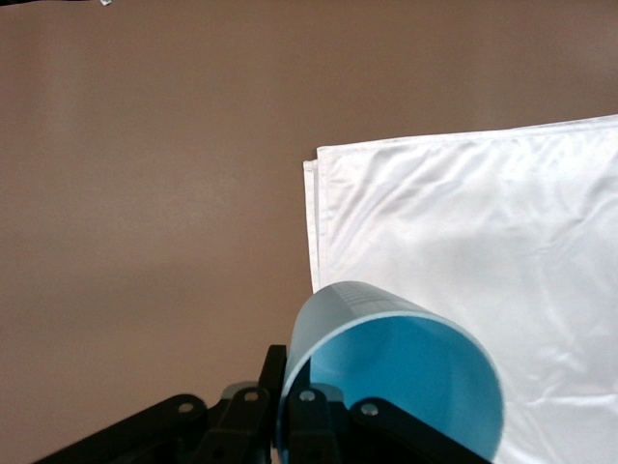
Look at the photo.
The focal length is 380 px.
the spot at pixel (46, 431) depth (from camera): 481 millimetres
camera range to the spot at pixel (185, 319): 470 millimetres
lens-to-spot at pixel (121, 431) distance: 98 millimetres
camera range to the spot at pixel (39, 116): 448 millimetres
distance from camera to the spot at pixel (65, 333): 471 millimetres
the spot at pixel (598, 383) depth value: 477 millimetres
